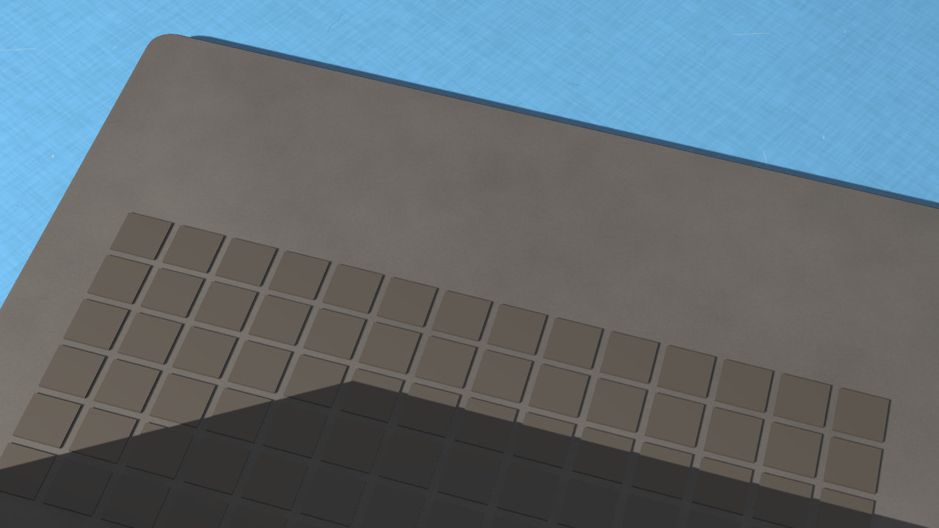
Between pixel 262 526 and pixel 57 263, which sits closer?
pixel 262 526

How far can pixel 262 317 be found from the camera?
53.0cm

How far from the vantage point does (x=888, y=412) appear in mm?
515

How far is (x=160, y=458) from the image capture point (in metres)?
0.498

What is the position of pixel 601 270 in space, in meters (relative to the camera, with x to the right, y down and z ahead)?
(0.045, 0.002, 0.545)

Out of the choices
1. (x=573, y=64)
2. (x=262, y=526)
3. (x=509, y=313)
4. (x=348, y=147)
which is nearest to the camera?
(x=262, y=526)

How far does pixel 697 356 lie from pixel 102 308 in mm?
197

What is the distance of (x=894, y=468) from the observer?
50.3cm

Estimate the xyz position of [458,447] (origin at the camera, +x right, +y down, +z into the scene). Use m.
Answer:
(-0.004, 0.058, 0.504)

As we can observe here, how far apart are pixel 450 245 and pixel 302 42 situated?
12.1cm

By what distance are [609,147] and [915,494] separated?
0.165m

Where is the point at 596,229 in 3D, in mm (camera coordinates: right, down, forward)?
(44, -12, 556)

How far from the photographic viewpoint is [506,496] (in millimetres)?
493

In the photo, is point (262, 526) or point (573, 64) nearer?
point (262, 526)

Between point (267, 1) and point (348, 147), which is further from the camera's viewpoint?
point (267, 1)

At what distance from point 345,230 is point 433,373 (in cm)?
6.6

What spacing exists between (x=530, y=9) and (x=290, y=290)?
17.0 cm

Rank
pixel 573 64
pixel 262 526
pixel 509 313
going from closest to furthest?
pixel 262 526 → pixel 509 313 → pixel 573 64

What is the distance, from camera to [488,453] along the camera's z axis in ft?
1.649

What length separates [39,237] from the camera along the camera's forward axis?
1.847 ft

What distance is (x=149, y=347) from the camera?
1.712 ft

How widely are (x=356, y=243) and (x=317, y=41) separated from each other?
109 millimetres

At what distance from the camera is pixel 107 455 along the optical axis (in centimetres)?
49.8
